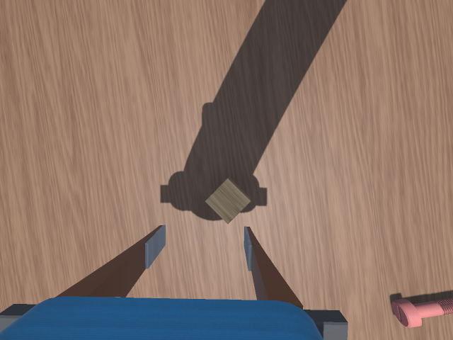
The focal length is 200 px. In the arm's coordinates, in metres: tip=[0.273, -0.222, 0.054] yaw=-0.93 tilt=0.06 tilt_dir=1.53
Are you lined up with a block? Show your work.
Block: at (228, 200)
Where the gripper would land: (215, 214)
Error right in the picture ≈ 0.016 m
Error up in the picture ≈ 0.021 m
Picture right, in the arm's axes = (cos(yaw), sin(yaw)) = (cos(-0.93), sin(-0.93)) = (0.598, -0.802)
Picture up, in the arm's axes = (-sin(yaw), cos(yaw)) = (0.802, 0.598)
Move = error right · picture right + error up · picture up = 0.016 · (0.598, -0.802) + 0.021 · (0.802, 0.598) = (0.026, 0.000) m
Goal = tip + move = (0.273, -0.222) + (0.026, 0.000) = (0.299, -0.222) m
Length of the move = √(0.026² + 0.000²) = 0.026 m
Lined up (within 0.02 m)? 0.026 ≥ 0.02, so no
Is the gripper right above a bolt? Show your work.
Bolt: at (420, 310)
Where the gripper would land: (215, 214)
Error right in the picture ≈ 0.204 m
Error up in the picture ≈ -0.086 m
Picture right, in the arm's axes = (cos(yaw), sin(yaw)) = (cos(-0.93), sin(-0.93)) = (0.598, -0.802)
Picture up, in the arm's axes = (-sin(yaw), cos(yaw)) = (0.802, 0.598)
Move = error right · picture right + error up · picture up = 0.204 · (0.598, -0.802) + (-0.086) · (0.802, 0.598) = (0.053, -0.215) m
Goal = tip + move = (0.273, -0.222) + (0.053, -0.215) = (0.326, -0.437) m
Length of the move = √(0.053² + (-0.215)²) = 0.221 m
Lined up (within 0.02 m)? 0.221 ≥ 0.02, so no
